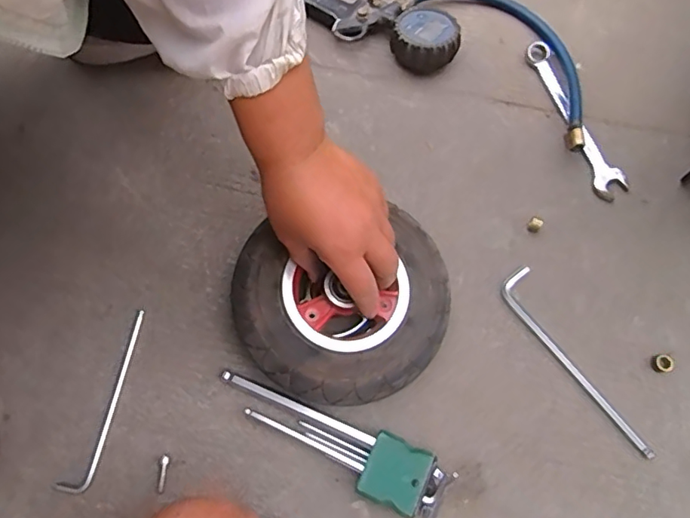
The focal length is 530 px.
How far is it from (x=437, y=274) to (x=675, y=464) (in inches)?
10.16

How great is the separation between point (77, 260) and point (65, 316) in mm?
54

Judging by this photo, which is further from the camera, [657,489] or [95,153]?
[95,153]

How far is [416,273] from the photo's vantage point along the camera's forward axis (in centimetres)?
44.7

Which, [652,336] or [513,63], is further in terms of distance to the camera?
[513,63]

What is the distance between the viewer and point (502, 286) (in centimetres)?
49.0

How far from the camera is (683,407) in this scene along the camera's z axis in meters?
0.462

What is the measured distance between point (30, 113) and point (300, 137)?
1.248 ft

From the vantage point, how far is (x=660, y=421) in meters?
0.458

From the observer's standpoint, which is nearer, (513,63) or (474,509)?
(474,509)

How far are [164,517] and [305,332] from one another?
0.536 ft

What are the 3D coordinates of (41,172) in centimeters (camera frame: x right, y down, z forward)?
(-30.6, -8.7, 52.9)

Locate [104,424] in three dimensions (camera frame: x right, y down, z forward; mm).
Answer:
(-207, 143, 454)

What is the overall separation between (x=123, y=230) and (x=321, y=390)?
25.5cm

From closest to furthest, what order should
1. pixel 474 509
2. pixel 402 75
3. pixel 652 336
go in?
pixel 474 509 < pixel 652 336 < pixel 402 75

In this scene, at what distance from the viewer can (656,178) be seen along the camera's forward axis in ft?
1.749

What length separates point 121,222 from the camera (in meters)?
0.512

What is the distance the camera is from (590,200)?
526 mm

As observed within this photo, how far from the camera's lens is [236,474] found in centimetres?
44.1

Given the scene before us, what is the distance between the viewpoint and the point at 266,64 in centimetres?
31.9

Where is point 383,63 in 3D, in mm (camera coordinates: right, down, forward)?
(42, -215, 580)

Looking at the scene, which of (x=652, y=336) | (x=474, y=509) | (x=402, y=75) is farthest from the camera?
(x=402, y=75)

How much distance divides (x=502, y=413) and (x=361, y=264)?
0.192 metres
